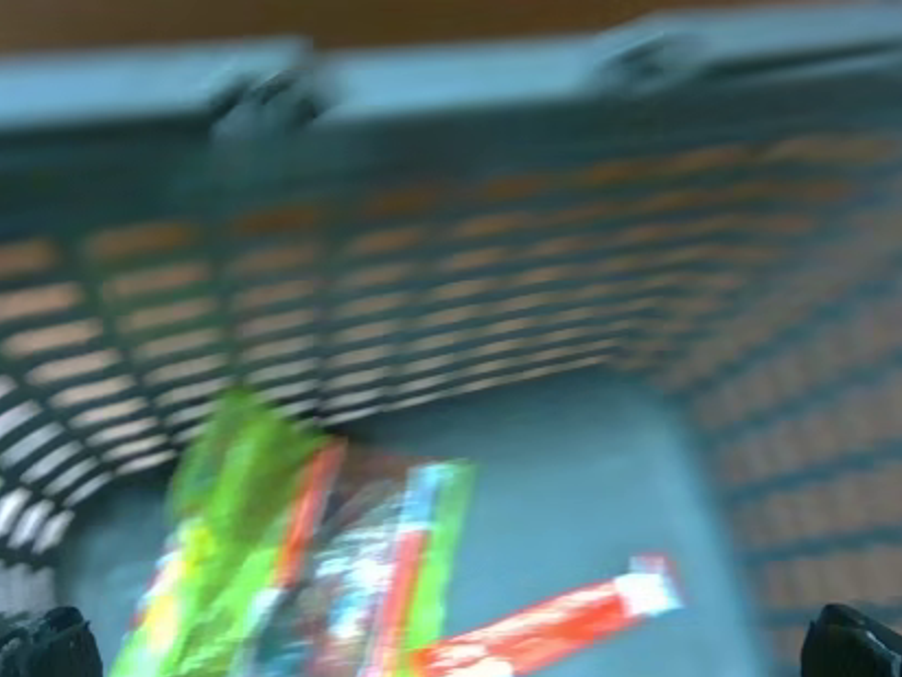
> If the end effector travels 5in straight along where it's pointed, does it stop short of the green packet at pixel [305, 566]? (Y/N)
Y.
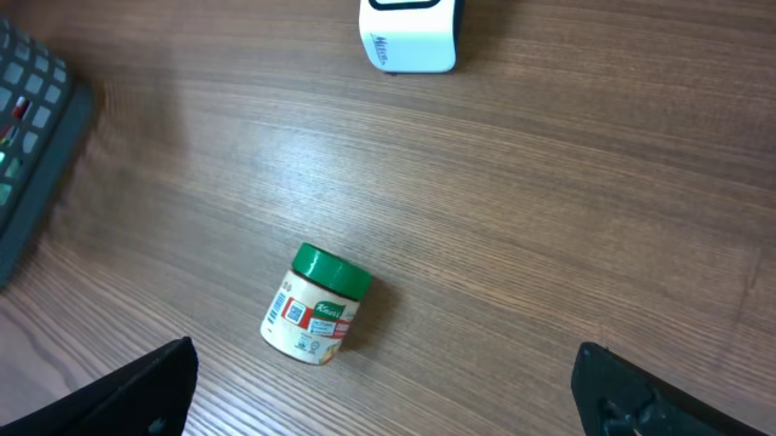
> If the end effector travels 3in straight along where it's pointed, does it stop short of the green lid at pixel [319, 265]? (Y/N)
Y.
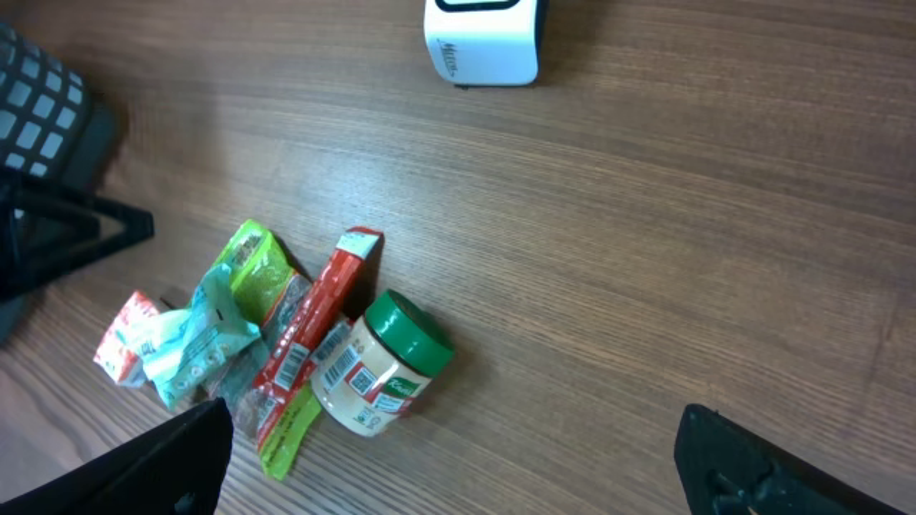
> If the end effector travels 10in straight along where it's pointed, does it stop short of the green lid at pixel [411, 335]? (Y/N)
N.
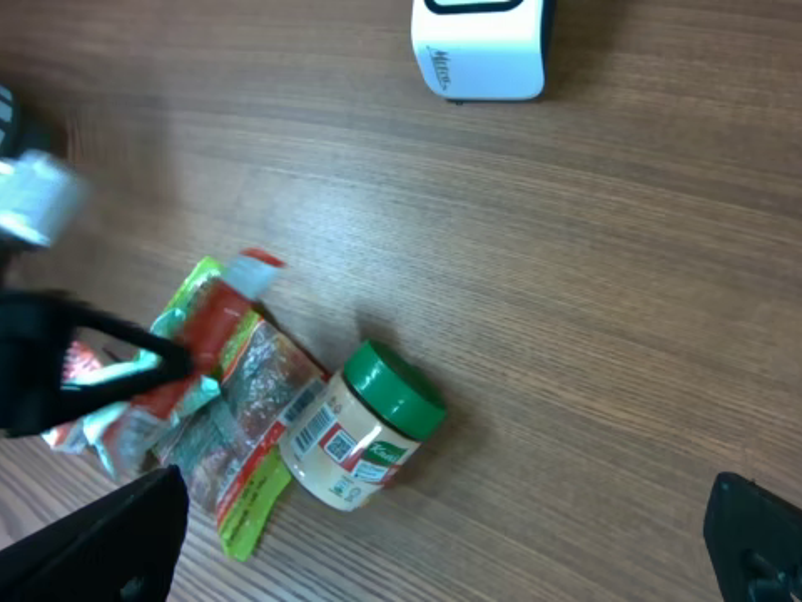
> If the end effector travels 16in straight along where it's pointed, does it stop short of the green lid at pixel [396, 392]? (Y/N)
N.
